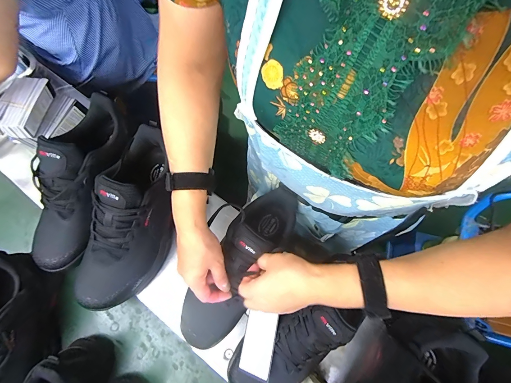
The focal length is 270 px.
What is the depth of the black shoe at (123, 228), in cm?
44.6
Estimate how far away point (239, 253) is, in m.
0.390
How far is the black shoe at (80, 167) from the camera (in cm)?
44.6
